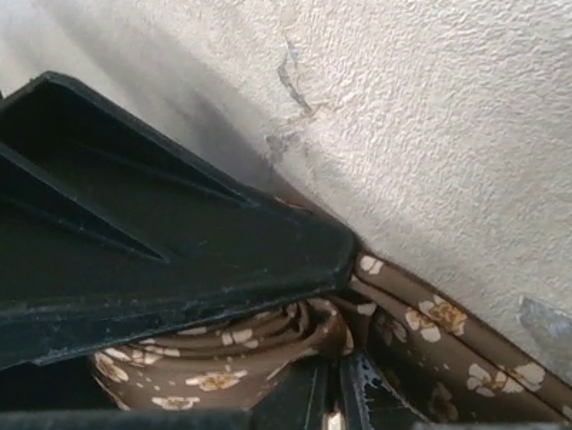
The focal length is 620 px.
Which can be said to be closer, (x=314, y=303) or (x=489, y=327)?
(x=489, y=327)

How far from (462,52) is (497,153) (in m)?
0.017

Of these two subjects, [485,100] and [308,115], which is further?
[308,115]

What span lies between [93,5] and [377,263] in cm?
11.5

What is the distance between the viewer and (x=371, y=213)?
128mm

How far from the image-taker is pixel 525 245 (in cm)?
9.9

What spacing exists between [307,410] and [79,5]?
0.486 ft

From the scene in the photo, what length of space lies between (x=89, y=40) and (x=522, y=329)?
0.515 feet

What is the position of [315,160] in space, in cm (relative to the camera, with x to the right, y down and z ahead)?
(0.7, -1.2, 13.4)

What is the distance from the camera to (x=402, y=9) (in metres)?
0.094

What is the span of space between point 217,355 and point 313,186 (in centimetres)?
4.3

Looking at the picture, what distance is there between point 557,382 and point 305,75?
75 mm

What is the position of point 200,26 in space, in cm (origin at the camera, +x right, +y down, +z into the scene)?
(-1.9, -4.3, 14.3)

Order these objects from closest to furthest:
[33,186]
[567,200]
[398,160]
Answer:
[567,200]
[398,160]
[33,186]

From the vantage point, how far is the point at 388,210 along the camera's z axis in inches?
4.83

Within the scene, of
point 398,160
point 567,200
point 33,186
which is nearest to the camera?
point 567,200

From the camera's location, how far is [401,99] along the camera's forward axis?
10.4 centimetres

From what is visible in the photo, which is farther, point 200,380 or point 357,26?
point 200,380

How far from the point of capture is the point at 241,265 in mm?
132

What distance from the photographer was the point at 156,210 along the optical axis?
0.141m

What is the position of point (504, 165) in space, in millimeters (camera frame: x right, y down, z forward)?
(34, -8, 94)

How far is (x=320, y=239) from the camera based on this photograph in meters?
0.136

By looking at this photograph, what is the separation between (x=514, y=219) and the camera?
9.8 cm
